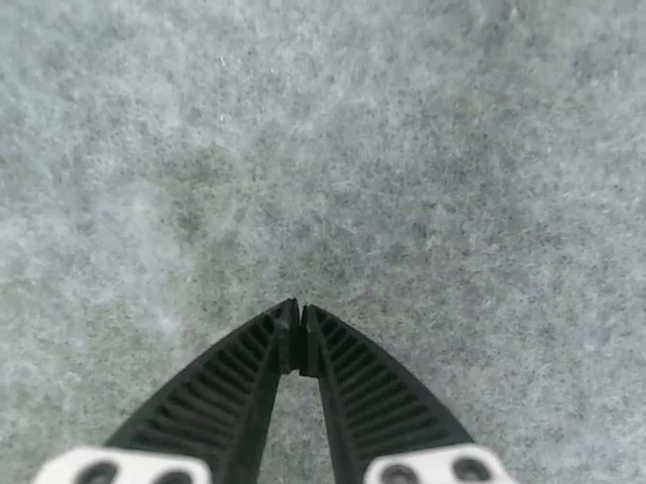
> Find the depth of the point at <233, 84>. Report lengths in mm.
123
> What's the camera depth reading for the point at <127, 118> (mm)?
122
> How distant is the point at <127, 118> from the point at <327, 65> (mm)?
55
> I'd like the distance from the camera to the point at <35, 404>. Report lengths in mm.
128
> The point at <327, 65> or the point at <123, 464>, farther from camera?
point at <327, 65>
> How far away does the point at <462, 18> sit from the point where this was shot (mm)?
129
